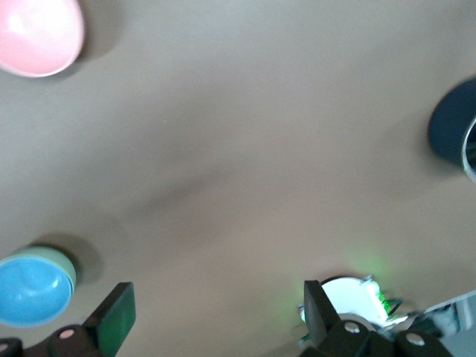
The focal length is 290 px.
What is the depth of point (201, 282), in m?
0.623
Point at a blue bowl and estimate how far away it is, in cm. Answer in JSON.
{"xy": [37, 277], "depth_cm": 53.7}
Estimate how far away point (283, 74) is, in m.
0.442
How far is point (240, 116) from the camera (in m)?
0.465
